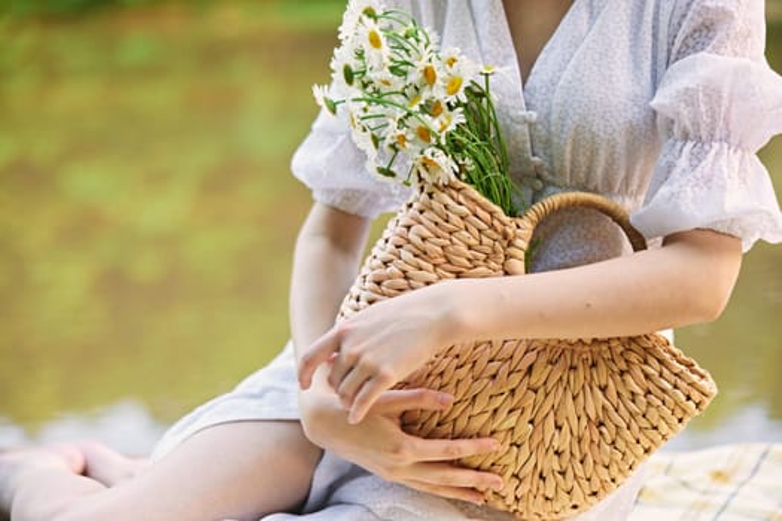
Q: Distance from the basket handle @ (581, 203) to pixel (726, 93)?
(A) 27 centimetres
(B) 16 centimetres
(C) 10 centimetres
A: B
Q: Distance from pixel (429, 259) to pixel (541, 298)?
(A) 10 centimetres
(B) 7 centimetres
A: A
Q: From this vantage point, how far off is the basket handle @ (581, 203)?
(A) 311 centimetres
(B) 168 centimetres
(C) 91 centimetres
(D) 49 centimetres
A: B
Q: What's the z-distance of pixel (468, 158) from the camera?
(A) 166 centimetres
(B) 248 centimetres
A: A
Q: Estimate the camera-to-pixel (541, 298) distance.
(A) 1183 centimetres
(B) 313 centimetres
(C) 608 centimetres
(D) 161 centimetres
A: D
